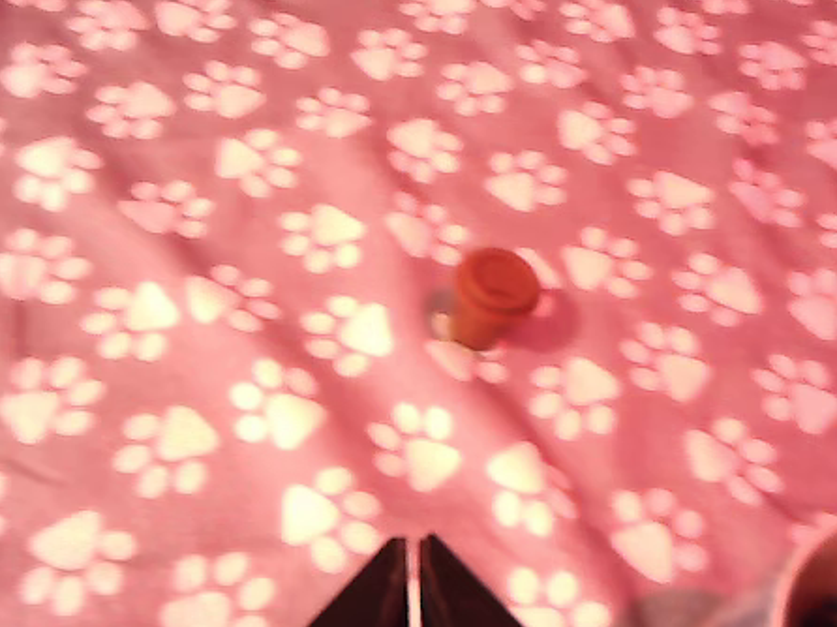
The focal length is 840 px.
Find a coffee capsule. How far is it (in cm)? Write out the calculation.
Pixel: (494, 293)
Endpoints: (451, 331), (523, 260)
Span in pixels = √((523 − 451)² + (331 − 260)²) = 101 px
True span ≈ 3.5 cm
Depth = focal length × true span / span in pixels = 840 × 3.5 / 101 = 29.1 cm
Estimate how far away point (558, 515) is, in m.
0.28
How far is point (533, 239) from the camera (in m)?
0.34
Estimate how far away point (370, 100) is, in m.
0.36
